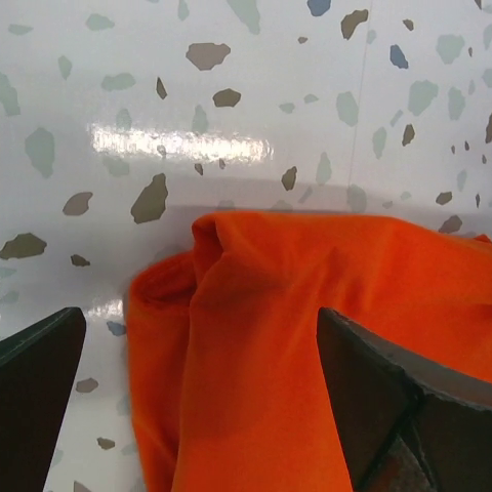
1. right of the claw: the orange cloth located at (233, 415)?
yes
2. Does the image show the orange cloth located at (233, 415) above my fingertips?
no
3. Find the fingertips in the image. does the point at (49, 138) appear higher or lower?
higher
